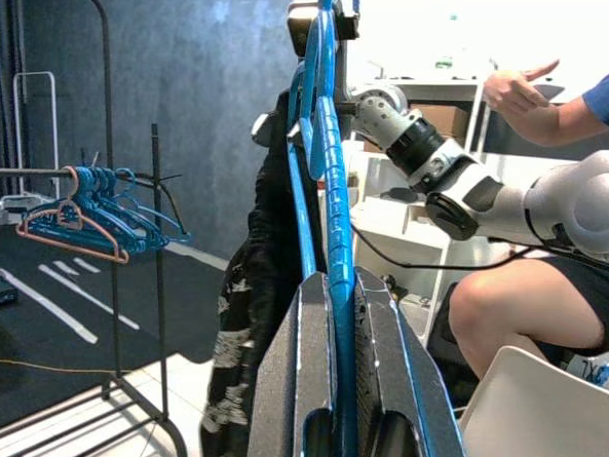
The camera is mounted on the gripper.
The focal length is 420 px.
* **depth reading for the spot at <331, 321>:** 81 mm
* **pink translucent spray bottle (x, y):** Not in the image
